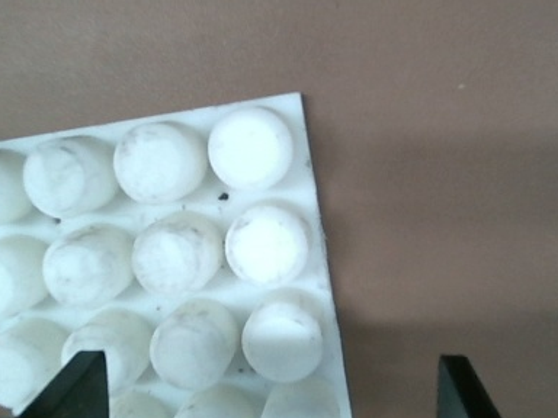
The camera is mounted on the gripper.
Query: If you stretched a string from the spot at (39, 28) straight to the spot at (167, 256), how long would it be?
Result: 0.10 m or so.
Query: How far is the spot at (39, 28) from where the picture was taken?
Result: 0.20 m.
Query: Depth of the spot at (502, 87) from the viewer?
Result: About 0.18 m.
